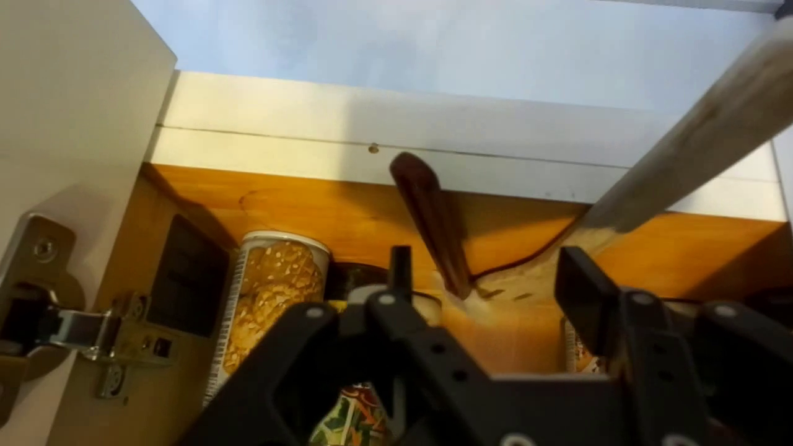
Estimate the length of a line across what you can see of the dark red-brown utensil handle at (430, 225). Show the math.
True size ≈ 1.7 cm
Edge pixels: (418, 232), (452, 216)
Apparent size = √((452 - 418)² + (232 - 216)²) = 38 px
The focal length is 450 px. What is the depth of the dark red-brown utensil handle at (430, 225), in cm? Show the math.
Depth = focal length × true size / apparent size = 450 × 1.7 / 38 = 20.1 cm
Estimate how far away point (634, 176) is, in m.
0.163
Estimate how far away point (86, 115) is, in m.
0.153
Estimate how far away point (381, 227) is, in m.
0.235
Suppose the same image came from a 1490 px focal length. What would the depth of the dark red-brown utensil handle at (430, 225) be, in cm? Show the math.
Depth = focal length × true size / apparent size = 1490 × 1.7 / 38 = 66.7 cm
